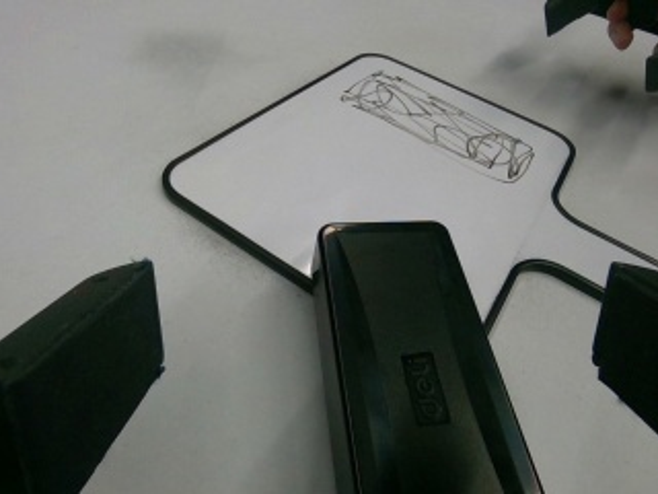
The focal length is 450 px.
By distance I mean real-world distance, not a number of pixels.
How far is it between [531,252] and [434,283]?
0.088 metres

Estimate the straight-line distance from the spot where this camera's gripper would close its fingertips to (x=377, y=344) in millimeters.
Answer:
29

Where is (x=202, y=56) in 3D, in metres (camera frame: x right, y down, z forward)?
(-0.086, -0.129, 0.303)

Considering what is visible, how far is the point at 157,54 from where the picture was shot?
0.971 ft

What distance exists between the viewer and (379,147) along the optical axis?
25.4cm

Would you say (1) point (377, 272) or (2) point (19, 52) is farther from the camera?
(2) point (19, 52)

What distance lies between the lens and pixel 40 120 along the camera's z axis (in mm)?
235

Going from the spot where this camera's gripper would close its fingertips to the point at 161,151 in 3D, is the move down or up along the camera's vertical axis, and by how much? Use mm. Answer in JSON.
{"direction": "up", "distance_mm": 57}

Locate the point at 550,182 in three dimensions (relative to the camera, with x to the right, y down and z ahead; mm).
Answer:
(128, -38, 255)

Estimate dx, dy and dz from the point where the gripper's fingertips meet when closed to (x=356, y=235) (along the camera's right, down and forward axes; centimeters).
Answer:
(-0.2, -1.2, 4.7)

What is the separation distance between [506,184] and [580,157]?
7.6 centimetres

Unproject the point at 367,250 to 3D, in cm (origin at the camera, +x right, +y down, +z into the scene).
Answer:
(1.3, 0.1, 15.7)

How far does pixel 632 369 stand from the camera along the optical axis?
0.262 feet

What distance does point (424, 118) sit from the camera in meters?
0.283

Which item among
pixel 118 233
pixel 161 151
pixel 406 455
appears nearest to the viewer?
pixel 406 455

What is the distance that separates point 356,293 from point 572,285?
0.120 m

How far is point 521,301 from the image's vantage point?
194mm

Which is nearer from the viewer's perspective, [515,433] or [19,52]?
[515,433]

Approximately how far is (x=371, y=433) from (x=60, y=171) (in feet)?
0.614

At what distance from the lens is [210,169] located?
223 millimetres

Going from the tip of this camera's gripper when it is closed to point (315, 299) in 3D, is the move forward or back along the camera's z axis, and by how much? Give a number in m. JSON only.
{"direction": "forward", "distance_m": 0.055}

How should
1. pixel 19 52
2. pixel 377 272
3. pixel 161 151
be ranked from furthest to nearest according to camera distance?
pixel 19 52, pixel 161 151, pixel 377 272

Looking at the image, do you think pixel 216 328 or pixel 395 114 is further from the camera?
pixel 395 114

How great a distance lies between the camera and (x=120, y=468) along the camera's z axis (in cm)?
13.2

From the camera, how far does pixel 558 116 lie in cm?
31.8

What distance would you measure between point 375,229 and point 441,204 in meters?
0.078

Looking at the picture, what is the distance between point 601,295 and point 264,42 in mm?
276
